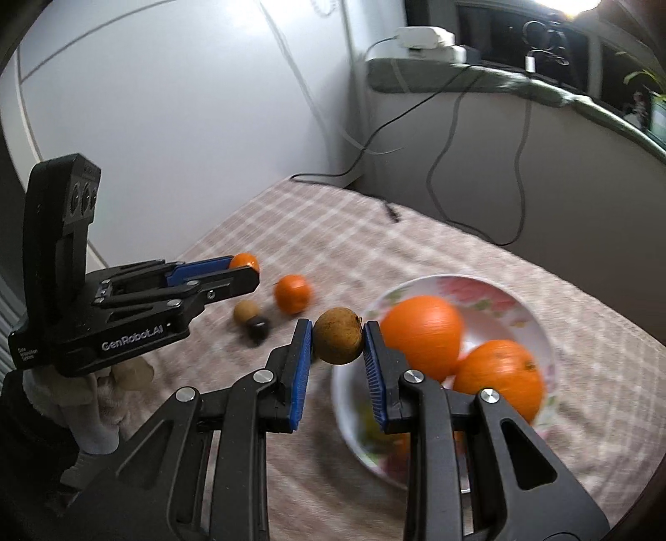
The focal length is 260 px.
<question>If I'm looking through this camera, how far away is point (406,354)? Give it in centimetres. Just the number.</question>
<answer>14.3</answer>
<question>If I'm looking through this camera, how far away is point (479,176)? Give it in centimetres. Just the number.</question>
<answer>45.8</answer>
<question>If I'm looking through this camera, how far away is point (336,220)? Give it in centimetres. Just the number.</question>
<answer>34.4</answer>
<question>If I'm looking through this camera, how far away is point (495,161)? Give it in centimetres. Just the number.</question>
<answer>41.1</answer>
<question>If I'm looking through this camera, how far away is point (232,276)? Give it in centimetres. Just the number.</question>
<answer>15.5</answer>
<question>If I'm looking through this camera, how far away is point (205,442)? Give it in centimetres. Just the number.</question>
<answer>5.8</answer>
